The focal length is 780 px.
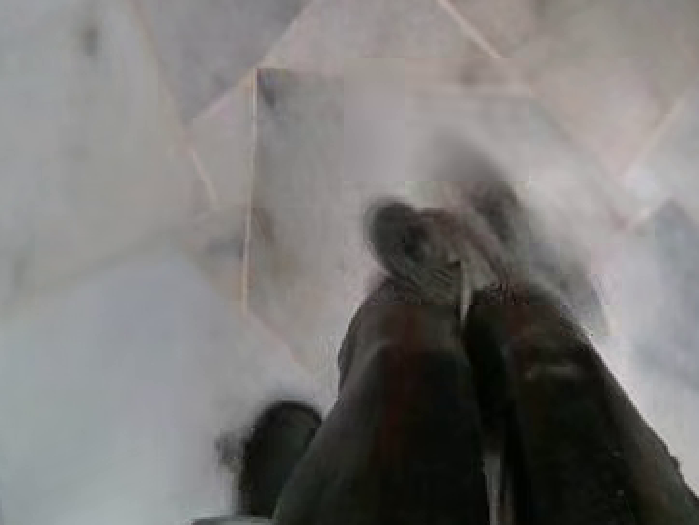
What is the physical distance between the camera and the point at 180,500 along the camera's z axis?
637 millimetres

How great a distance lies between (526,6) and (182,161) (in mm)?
331

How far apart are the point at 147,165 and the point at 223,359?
177mm

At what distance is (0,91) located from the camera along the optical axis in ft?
2.245

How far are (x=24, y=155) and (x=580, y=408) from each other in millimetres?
686

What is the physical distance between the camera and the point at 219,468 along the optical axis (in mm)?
640

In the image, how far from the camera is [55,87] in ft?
2.242

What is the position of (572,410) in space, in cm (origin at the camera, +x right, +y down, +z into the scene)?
(1.9, 1.2, 6.4)

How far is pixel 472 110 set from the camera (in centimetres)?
67.6

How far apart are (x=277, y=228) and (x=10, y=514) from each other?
0.311 meters

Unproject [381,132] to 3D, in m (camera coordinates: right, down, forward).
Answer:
(0.028, -0.112, 0.673)

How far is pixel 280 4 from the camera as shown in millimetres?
689

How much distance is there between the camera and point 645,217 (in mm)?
665

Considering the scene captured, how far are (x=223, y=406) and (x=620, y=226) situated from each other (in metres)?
0.370

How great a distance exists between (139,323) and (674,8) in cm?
54.5

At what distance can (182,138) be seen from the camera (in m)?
0.675

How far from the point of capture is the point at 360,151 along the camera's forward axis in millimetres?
671

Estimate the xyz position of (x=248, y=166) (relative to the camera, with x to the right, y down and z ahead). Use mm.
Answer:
(-85, -81, 671)
